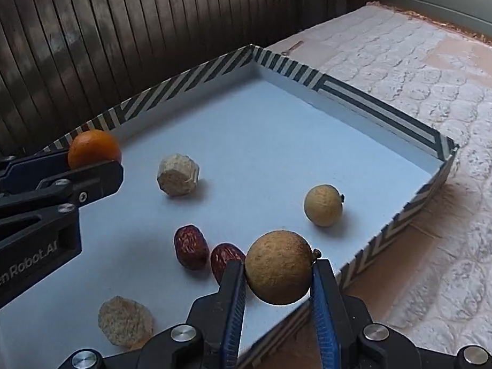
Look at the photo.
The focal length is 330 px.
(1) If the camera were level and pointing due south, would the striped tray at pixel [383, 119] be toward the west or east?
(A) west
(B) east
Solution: A
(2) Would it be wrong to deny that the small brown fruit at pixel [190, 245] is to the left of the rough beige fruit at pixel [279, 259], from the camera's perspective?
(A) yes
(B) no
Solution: A
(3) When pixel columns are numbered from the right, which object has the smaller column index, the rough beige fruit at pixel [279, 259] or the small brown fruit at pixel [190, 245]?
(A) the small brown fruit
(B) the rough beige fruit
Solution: B
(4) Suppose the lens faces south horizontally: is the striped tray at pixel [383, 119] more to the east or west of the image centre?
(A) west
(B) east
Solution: A
